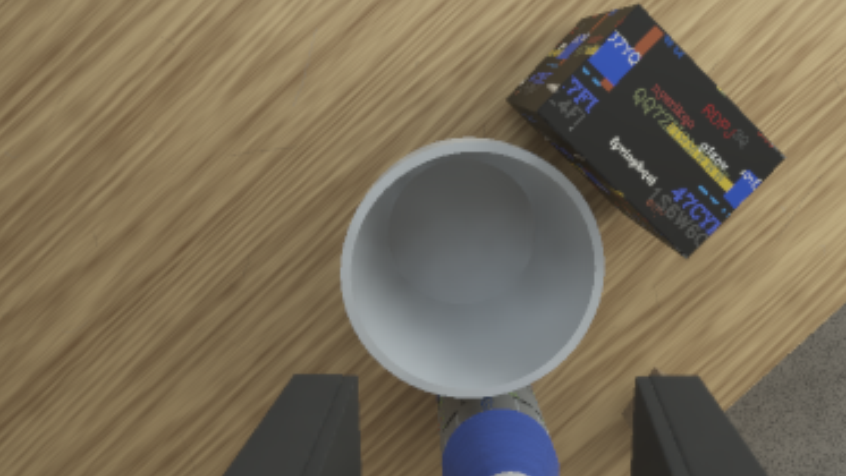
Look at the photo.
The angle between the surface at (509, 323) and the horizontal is 77°.
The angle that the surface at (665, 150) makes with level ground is 0°.
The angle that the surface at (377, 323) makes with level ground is 86°.
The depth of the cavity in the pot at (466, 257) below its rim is 7.7 cm.
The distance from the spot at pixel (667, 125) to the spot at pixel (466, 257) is 14.1 cm.
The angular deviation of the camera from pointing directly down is 13°.
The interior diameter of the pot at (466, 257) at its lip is 10.0 cm.
